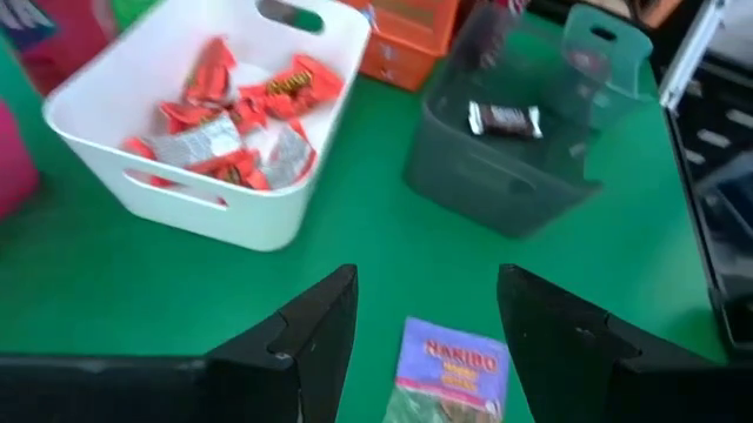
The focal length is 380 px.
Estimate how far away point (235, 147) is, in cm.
26.9
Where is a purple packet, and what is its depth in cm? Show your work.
Position in the image: (453, 368)
Endpoints: (400, 360), (506, 389)
Size in the image = √((506 − 400)² + (389 − 360)²) = 110 px
Real size ≈ 7.1 cm
Distance from the camera = focal length × real size / size in the image = 380 × 7.1 / 110 = 24.5 cm
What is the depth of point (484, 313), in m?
0.28
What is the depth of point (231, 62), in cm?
31.8
